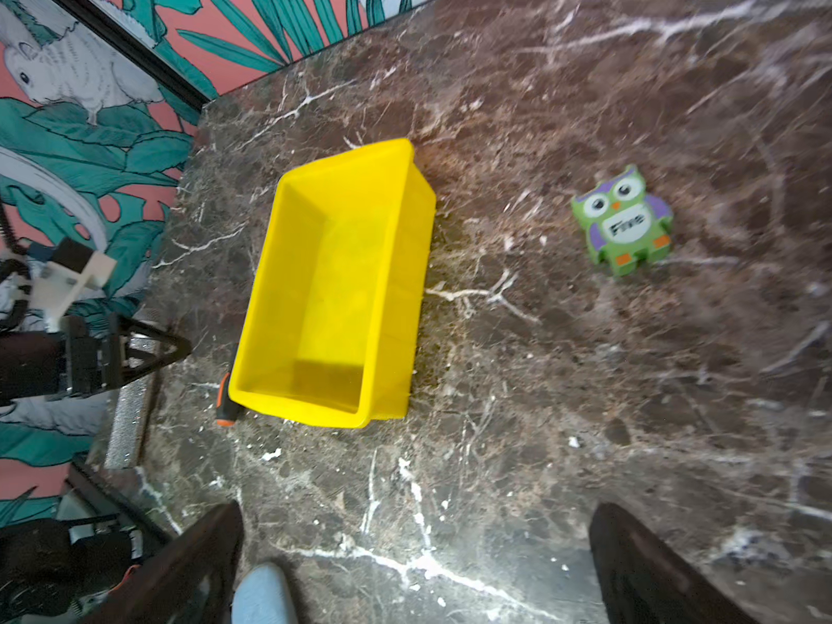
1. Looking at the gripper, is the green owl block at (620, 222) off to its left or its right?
right
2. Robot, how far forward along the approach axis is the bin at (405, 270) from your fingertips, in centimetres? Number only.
23.5
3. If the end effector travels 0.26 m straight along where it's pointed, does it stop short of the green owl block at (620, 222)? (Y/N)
N
